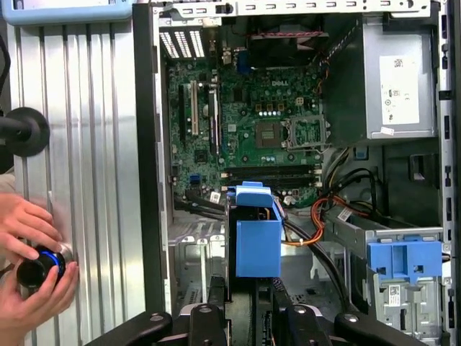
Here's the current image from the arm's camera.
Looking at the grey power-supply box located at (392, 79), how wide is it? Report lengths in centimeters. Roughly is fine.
I'd put it at 15 centimeters.
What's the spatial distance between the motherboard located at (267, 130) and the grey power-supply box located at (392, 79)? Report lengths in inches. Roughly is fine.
Around 8 inches, point to point.
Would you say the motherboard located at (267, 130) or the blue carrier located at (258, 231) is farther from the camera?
The motherboard is the farther one.
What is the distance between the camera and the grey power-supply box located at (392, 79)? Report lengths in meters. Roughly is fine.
Its depth is about 0.32 meters.
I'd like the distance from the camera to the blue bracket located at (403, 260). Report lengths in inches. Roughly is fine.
It's roughly 13 inches from the lens.
